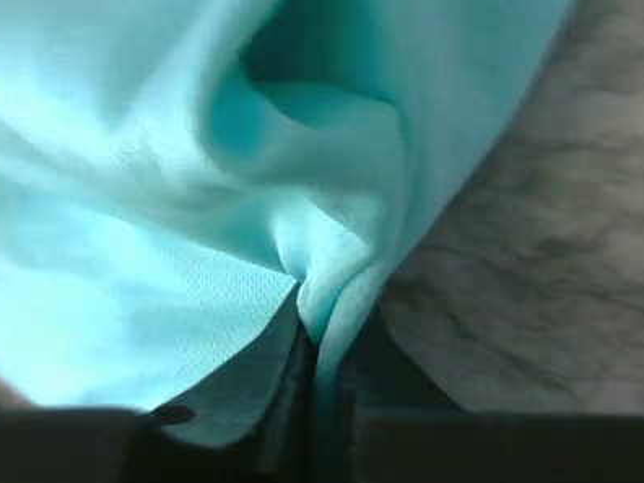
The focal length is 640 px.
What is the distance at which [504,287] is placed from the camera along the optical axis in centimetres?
12.0

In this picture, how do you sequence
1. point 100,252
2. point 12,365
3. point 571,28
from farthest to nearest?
point 12,365 > point 100,252 > point 571,28

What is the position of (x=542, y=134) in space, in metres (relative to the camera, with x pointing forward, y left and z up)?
(0.100, -0.035, 0.017)

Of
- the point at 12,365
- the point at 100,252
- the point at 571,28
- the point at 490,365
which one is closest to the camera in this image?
the point at 571,28

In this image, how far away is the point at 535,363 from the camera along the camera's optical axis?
12.5 centimetres

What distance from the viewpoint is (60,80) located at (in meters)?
0.11

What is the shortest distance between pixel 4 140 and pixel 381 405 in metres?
0.10

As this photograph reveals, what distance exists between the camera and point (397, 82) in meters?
0.10

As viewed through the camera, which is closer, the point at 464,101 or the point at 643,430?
the point at 643,430

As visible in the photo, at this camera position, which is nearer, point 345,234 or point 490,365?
point 345,234

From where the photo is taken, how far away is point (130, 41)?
4.16 inches

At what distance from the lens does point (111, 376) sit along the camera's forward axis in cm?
19.0

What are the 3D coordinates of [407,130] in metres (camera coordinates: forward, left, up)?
(0.104, -0.014, 0.018)

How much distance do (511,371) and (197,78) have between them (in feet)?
0.28

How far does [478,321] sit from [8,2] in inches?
4.31

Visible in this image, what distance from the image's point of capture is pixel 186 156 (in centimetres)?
10.2

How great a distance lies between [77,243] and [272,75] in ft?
0.33

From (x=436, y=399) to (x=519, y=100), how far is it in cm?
4.8

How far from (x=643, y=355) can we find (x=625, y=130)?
0.04m

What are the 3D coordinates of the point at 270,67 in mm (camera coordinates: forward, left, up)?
(112, 9, 31)

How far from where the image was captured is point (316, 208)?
0.11m

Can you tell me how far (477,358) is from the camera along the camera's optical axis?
5.32 inches

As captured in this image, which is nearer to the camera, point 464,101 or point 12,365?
point 464,101
